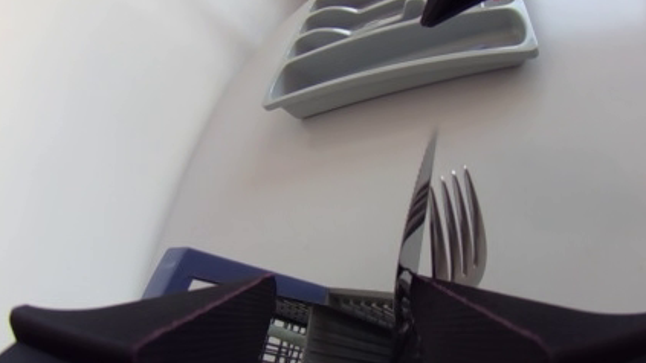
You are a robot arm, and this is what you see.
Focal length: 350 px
camera distance: the spot at (159, 41) less than the spot at (400, 154)? Write 1 for yes and 0 for no. -> 0
How far is the spot at (544, 221) to the spot at (272, 151), in centimetres? -> 37.9
Looking at this photo, what's the depth of the spot at (243, 11), in centimetres? -> 86.3
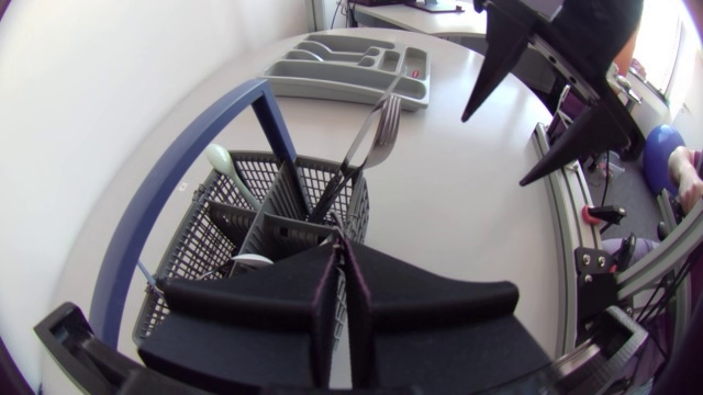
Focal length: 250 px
camera distance: the spot at (503, 188) less than the spot at (141, 244)? Write 1 for yes and 0 for no. -> 0
How far is the spot at (350, 206) to the spot at (503, 188), in centimetres? -> 27.8
Looking at this photo, what's the depth of the spot at (165, 56), in centimetres? -> 49.3
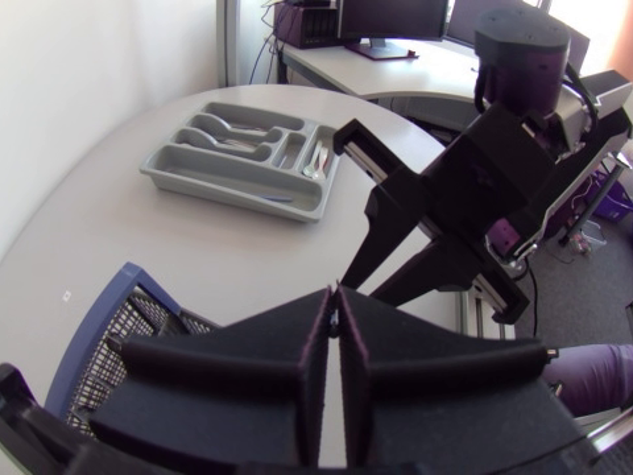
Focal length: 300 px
camera distance: the organizer at pixel (241, 164) less than the spot at (504, 201)? Write 1 for yes and 0 for no. -> 0
How far is the spot at (504, 201) to the organizer at pixel (241, 164), in centimetres? -> 48.1
Looking at this photo, what's the depth of the spot at (140, 190), in centimetres? -> 52.7
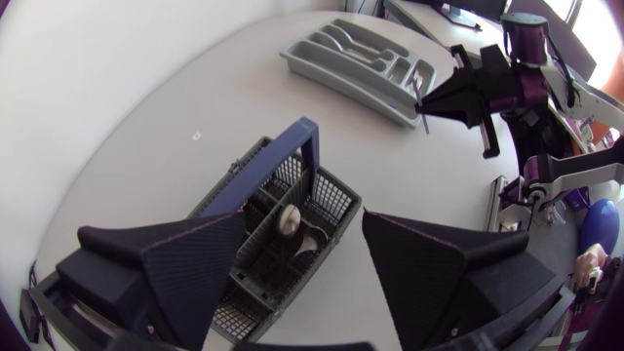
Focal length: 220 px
camera distance: the basket at pixel (336, 199) less than the spot at (254, 116)? Write 1 for yes and 0 for no. -> 1
How far is the spot at (432, 120) to the basket at pixel (336, 199), in centimetres? -> 35.0
Looking at this photo, what's the depth of the spot at (162, 179), in centimetres? -> 38.3
